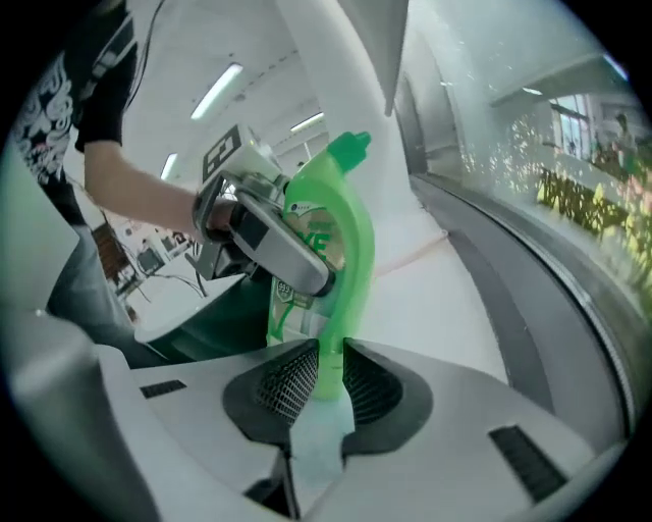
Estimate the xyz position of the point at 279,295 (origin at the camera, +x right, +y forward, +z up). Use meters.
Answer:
(-0.034, 0.109, -0.026)

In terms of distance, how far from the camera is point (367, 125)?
0.370 m

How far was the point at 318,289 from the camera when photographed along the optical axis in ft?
0.312

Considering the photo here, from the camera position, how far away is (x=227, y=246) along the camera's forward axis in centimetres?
13.0

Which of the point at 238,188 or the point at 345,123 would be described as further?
the point at 345,123

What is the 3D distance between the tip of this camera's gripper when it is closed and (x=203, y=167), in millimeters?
181

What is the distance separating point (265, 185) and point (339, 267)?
100 millimetres

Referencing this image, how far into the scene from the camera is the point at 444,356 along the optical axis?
0.121 metres

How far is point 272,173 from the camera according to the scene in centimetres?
14.2

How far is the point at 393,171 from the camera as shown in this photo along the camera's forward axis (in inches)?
16.57

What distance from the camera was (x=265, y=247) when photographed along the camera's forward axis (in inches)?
3.93

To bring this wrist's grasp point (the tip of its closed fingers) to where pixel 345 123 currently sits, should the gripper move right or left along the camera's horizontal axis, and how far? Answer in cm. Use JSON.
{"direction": "right", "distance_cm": 7.1}

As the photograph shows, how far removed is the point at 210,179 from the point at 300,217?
0.093 meters

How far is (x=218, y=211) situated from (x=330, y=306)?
0.129 metres

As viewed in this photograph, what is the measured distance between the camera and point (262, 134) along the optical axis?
161.24 inches

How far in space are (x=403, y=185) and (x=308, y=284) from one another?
0.494 meters

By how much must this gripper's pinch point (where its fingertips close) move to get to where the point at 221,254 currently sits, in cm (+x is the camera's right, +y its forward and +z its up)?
(-9.0, 2.2, 5.8)

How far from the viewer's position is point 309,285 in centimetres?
9.6

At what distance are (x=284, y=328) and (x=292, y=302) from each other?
0.079ft

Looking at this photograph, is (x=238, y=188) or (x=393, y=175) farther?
(x=393, y=175)

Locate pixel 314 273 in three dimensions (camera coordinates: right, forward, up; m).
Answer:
(-0.007, 0.094, -0.009)

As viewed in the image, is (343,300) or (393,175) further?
(393,175)

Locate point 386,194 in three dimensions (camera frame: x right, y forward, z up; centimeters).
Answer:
(20.3, 46.8, 21.7)

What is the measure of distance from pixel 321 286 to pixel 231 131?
0.158m
